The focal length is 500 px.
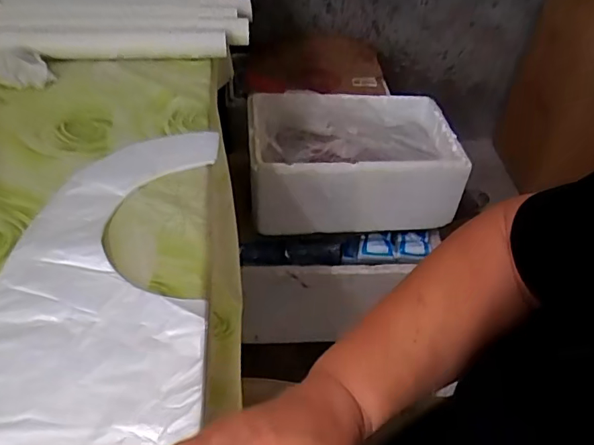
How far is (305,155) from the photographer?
3.311 ft

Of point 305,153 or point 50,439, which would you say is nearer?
point 50,439

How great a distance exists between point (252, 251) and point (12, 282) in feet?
2.03

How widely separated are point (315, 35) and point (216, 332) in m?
1.14

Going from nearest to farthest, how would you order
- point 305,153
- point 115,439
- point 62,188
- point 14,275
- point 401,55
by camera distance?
point 115,439, point 14,275, point 62,188, point 305,153, point 401,55

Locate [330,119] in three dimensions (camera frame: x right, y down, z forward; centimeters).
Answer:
(7.1, -21.5, 103.9)

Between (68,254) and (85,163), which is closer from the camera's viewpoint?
(68,254)

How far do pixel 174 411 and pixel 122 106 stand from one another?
399 mm

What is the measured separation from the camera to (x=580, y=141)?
1.34m

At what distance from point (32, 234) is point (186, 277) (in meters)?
0.15

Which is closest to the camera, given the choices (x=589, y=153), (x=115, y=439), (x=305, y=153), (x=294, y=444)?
(x=294, y=444)

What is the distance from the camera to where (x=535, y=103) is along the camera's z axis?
1554mm

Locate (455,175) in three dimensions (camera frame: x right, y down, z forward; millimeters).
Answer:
(309, -91, 955)

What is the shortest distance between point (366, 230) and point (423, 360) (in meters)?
0.68

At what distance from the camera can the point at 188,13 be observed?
76.3 cm

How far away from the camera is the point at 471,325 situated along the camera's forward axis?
35.7 cm

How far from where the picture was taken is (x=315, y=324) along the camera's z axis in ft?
3.56

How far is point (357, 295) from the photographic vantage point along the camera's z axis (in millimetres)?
1028

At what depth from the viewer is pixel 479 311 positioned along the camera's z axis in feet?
1.17

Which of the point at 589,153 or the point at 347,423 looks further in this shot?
the point at 589,153

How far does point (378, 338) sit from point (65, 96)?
1.735 feet

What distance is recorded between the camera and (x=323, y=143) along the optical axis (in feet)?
3.36

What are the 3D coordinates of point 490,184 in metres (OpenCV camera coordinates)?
(0.665, -0.130, 1.675)
